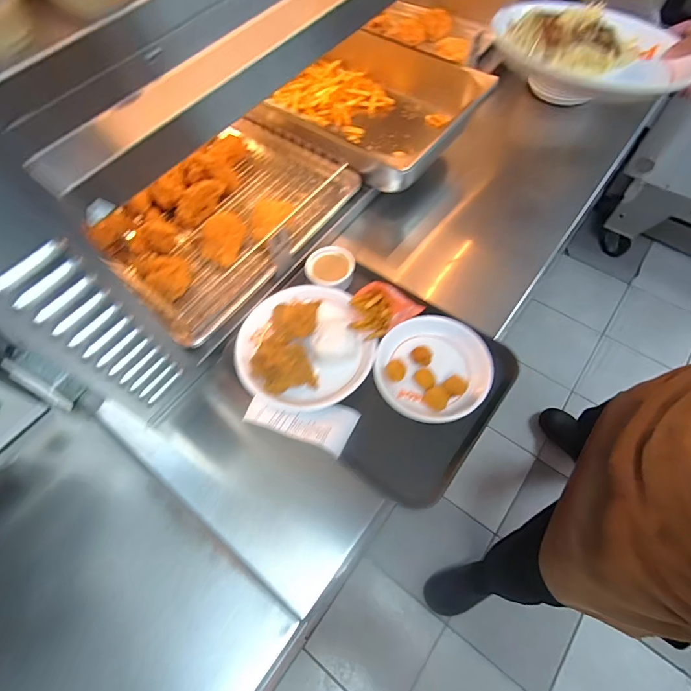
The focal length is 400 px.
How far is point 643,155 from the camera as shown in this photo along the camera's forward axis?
4.404 ft

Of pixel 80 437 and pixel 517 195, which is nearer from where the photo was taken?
pixel 80 437

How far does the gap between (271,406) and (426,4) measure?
110.3 centimetres

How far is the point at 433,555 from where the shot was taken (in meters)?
1.228

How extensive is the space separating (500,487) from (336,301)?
3.204 feet

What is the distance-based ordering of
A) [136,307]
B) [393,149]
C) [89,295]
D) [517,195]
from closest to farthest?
[89,295] < [136,307] < [393,149] < [517,195]

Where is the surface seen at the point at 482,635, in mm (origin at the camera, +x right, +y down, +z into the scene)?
(383, 811, 1127)

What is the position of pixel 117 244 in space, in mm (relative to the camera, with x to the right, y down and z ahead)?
(-421, -188, 745)

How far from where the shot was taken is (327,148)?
74.7 centimetres

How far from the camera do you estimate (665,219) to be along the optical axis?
4.936 feet

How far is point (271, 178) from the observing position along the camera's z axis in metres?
0.813

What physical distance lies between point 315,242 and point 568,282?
1.326 m

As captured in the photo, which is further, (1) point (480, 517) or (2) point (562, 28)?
(1) point (480, 517)

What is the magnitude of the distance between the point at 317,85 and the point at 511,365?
749 mm

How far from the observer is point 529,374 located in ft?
4.905

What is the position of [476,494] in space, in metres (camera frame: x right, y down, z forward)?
(0.423, 0.484, 1.305)

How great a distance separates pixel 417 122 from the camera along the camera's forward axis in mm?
886

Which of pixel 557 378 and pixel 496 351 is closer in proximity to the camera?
pixel 496 351

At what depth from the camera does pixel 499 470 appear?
1.339m

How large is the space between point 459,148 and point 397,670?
4.698ft

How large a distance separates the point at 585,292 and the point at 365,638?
1469 millimetres

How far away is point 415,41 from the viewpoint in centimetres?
99.7

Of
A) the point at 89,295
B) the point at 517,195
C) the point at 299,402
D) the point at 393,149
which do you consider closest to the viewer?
the point at 89,295
